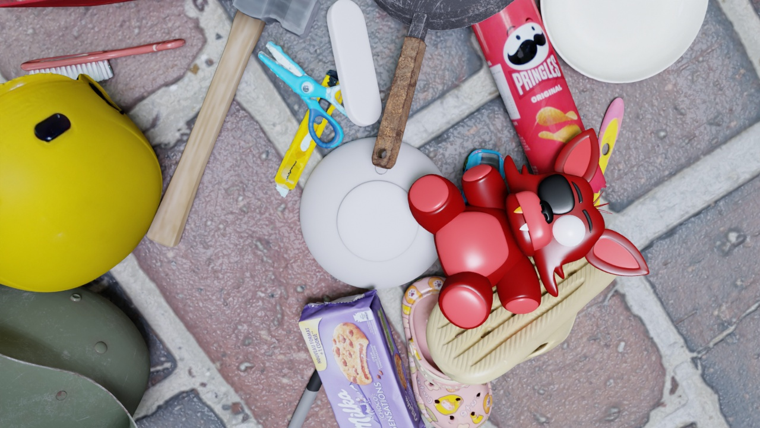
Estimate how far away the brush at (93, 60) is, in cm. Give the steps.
Edge pixels: (21, 68), (184, 44)
Real span across the view ≈ 17.9 cm
Span in the image = sqrt((184 - 21)^2 + (68 - 44)^2) = 165 px
Focal length ≈ 540 px
Distance = focal length * real span / span in the image = 540 * 17.9 / 165 = 58.6 cm
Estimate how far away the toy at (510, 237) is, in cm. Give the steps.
Edge pixels: (440, 309), (638, 249)
Real span across the view ≈ 20.5 cm
Span in the image = sqrt((638 - 440)^2 + (309 - 249)^2) = 207 px
Distance = focal length * real span / span in the image = 540 * 20.5 / 207 = 53.5 cm
